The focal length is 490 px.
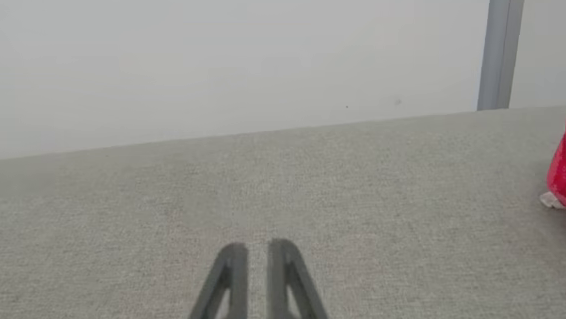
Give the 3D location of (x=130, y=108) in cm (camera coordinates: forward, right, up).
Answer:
(64.5, -20.1, 6.6)

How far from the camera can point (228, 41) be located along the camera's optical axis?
2.003ft

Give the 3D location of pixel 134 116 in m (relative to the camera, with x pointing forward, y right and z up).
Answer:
(0.649, -0.197, 0.056)

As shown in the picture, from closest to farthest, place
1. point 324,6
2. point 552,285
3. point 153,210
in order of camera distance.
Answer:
point 552,285
point 153,210
point 324,6

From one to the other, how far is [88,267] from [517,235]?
251 mm

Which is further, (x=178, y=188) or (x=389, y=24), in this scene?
(x=389, y=24)

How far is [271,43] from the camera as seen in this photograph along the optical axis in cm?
61.4

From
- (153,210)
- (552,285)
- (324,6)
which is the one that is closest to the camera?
(552,285)

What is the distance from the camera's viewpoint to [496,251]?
0.281 metres

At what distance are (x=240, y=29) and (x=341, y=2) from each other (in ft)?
0.405

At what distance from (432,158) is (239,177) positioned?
5.75 inches

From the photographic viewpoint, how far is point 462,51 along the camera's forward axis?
628 mm

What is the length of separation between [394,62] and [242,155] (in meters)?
0.305

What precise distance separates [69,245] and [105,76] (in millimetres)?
365

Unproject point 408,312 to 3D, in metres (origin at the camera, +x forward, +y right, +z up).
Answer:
(0.245, 0.061, -0.075)

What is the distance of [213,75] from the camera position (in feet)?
2.065

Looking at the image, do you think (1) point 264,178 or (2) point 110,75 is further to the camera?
(2) point 110,75

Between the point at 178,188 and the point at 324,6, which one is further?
the point at 324,6

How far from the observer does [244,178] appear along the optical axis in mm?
369

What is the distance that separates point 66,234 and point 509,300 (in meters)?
0.265

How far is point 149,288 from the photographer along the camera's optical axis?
0.879ft

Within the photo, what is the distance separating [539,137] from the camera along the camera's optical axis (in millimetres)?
408

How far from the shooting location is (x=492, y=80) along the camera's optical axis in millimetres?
654
